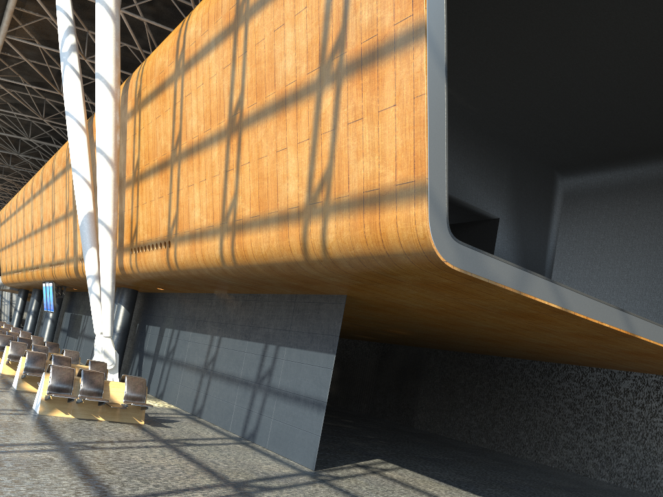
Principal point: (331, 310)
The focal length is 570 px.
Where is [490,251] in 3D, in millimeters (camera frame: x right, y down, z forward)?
(4358, -1620, 15652)

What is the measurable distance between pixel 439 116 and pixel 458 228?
36.5 feet

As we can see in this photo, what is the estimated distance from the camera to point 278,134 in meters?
8.23

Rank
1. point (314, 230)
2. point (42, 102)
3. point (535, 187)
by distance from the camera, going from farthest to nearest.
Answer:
1. point (42, 102)
2. point (535, 187)
3. point (314, 230)

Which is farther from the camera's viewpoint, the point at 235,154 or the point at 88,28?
the point at 88,28

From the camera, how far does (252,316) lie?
1249cm

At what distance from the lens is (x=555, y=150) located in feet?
51.4

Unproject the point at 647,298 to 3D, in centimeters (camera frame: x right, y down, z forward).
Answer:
(816, -32, 1473)

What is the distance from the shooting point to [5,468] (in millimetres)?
6359

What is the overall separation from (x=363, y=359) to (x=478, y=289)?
62.1ft

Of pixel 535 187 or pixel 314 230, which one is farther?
pixel 535 187

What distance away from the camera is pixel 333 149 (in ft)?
23.5

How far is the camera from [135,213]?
45.5 feet

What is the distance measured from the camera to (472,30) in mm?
10609

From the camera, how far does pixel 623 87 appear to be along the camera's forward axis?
39.0 ft

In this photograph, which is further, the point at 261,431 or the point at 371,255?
the point at 261,431

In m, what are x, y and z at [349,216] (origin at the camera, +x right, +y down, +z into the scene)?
(0.22, -1.14, 6.94)

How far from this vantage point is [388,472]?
10909mm

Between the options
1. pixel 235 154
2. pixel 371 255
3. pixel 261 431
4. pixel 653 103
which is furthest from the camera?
pixel 653 103

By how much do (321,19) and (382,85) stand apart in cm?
166

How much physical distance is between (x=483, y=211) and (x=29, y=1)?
26543 mm

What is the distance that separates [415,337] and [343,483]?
7.94 m

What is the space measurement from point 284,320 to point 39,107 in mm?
42624
